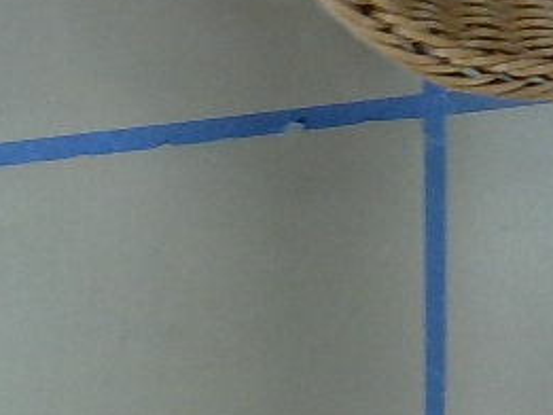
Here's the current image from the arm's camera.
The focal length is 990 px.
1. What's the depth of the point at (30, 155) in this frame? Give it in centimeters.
about 39.2 centimeters
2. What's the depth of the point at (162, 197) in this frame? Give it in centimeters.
about 41.1 centimeters
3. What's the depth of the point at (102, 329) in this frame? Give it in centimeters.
about 42.6 centimeters
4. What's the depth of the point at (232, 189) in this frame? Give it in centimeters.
about 41.7 centimeters
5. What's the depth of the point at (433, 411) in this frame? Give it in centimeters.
about 47.9 centimeters
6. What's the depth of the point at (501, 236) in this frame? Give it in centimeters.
about 45.5 centimeters
